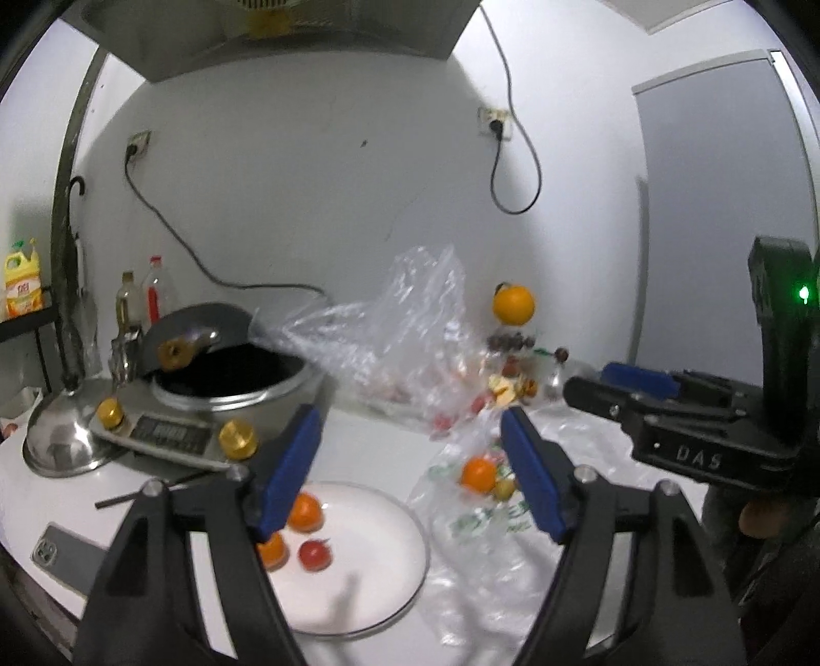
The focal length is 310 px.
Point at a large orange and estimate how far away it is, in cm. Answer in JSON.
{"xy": [513, 304], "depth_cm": 64.9}
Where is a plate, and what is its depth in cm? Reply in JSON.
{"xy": [374, 577], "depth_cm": 20.7}
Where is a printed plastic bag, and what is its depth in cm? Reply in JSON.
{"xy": [405, 350], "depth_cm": 44.7}
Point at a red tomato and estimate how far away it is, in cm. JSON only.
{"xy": [314, 554], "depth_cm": 20.5}
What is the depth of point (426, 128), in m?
0.653
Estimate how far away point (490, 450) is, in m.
0.377
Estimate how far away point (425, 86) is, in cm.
62.3
